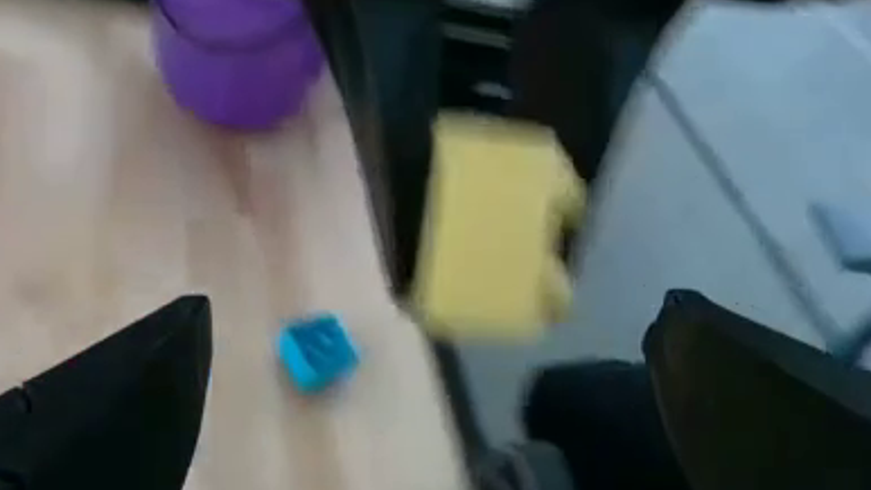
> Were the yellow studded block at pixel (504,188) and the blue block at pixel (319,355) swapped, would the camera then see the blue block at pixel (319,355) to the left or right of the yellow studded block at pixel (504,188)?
Right.
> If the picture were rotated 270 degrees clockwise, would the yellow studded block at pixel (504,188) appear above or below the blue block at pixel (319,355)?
Above.
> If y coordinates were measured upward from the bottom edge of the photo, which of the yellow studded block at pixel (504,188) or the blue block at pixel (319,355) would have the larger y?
The yellow studded block.
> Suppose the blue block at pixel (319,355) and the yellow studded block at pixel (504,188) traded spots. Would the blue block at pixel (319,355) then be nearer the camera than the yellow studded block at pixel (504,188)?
Yes.
